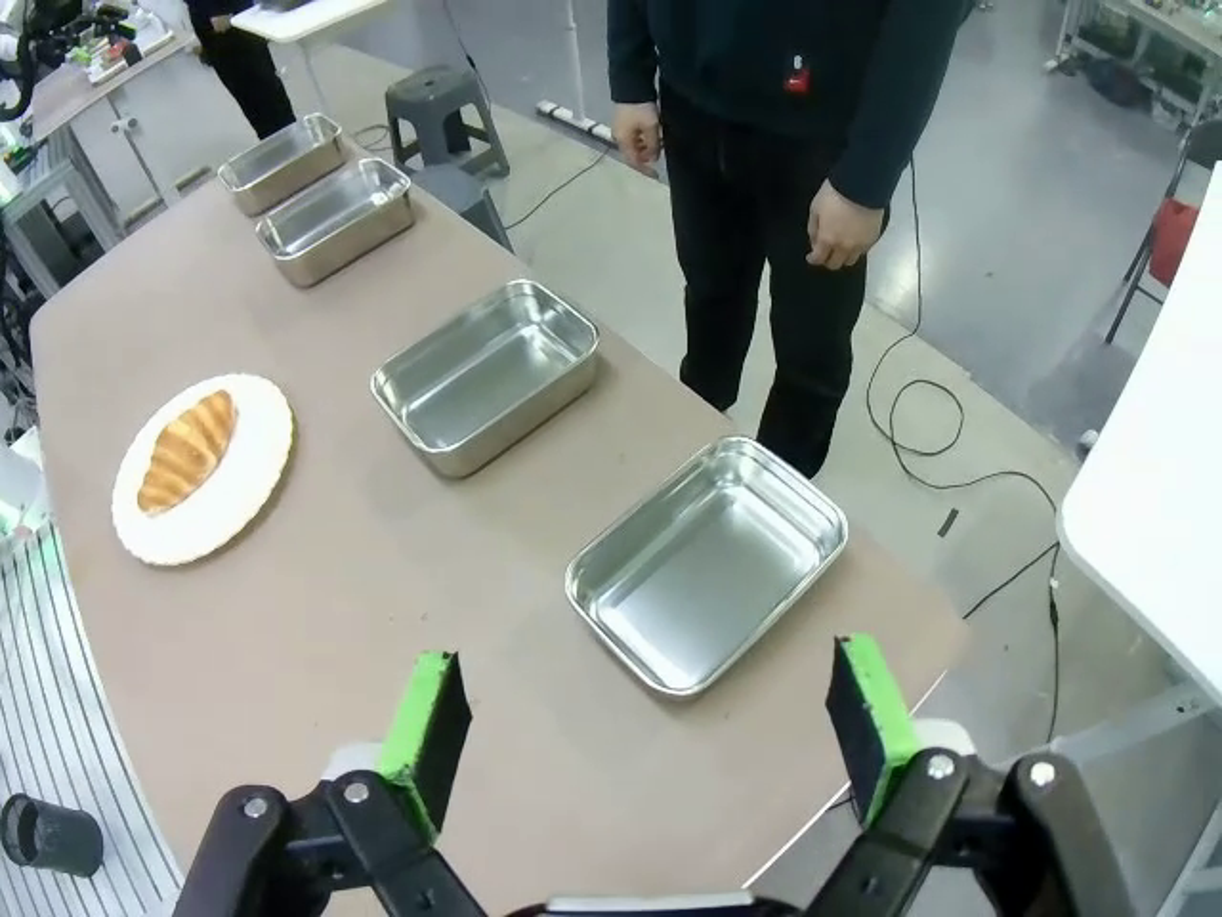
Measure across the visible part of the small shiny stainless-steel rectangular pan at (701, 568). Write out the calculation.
True span: about 13.1 cm
Opposite edges: (645, 499), (771, 625)
Span in pixels = sqrt((771 - 645)^2 + (625 - 499)^2) = 178 px
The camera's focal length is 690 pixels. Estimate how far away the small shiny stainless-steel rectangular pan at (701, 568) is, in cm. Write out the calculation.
Distance = focal length * true span / span in pixels = 690 * 13.1 / 178 = 50.8 cm
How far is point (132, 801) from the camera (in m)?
0.566
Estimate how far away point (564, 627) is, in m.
0.505
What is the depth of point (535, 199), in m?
2.306
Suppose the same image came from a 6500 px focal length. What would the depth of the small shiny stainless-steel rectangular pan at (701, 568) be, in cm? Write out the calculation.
Distance = focal length * true span / span in pixels = 6500 * 13.1 / 178 = 478.4 cm
